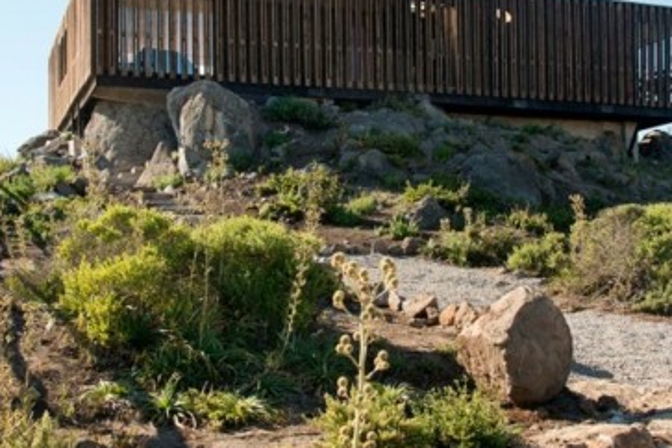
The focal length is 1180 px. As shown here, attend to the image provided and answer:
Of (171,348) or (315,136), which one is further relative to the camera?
(315,136)

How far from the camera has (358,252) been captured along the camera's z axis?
13.8 m

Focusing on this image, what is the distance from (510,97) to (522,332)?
16469 millimetres

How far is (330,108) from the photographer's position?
2112cm

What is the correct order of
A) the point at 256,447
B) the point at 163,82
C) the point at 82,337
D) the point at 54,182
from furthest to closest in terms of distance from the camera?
the point at 163,82, the point at 54,182, the point at 82,337, the point at 256,447

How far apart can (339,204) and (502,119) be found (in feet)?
28.3

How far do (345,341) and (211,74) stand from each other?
18053 mm

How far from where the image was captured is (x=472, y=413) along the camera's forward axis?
6.49 metres

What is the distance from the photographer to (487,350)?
7533mm

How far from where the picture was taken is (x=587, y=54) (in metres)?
24.1

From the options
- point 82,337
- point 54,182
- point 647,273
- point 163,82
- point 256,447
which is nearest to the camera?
point 256,447

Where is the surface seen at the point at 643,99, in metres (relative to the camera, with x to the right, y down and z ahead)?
(6.41, -2.61, 24.48)

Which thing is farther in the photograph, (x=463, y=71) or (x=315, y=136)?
(x=463, y=71)

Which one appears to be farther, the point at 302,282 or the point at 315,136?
the point at 315,136

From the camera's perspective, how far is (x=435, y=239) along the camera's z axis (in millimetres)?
14477

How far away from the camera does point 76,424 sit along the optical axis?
6.50 meters

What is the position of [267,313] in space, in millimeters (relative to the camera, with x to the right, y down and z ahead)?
(-479, 628, 8345)

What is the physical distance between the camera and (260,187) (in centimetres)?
1636

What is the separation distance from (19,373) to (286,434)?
168cm

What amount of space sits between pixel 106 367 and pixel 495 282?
5810mm

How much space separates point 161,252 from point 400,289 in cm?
369

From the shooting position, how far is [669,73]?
24.8m

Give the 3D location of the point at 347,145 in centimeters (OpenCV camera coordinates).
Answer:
(18, -125, 1878)
